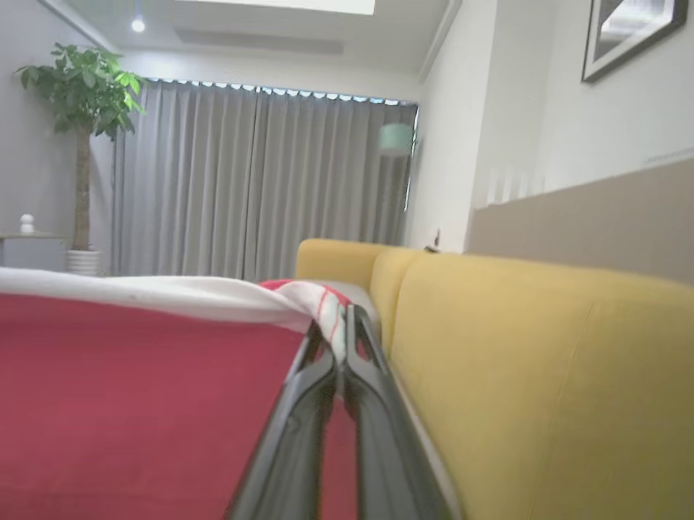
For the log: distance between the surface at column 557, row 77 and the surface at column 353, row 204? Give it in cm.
218.9 centimetres.
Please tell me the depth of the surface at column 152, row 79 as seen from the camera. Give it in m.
3.515 metres.
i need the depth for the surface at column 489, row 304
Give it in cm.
61.2 centimetres.
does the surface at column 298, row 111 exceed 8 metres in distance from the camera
No.
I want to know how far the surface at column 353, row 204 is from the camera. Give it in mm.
3605 millimetres.
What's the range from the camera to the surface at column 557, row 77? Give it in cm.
160.2 centimetres.
